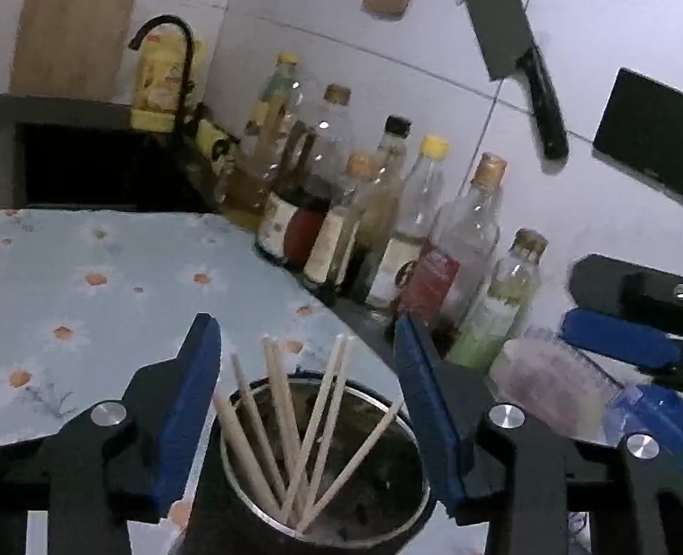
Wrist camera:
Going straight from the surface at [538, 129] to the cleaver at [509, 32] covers 11.7 centimeters.
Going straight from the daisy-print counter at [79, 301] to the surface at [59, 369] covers 10.7 centimeters.
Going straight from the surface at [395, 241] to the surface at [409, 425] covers 34.3 centimeters.
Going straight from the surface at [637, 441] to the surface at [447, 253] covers 45.2 centimeters.
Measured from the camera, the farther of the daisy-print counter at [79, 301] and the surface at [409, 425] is the daisy-print counter at [79, 301].
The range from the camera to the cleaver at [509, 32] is 46.4 centimeters.
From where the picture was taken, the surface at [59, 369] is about 36.9 centimeters away.
